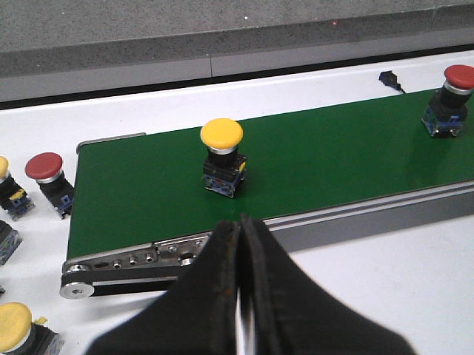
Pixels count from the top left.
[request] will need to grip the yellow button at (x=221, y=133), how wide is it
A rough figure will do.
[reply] ~4 cm
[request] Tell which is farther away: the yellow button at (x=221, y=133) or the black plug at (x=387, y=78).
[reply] the black plug
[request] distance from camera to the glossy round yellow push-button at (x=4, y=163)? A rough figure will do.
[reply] ~40 cm
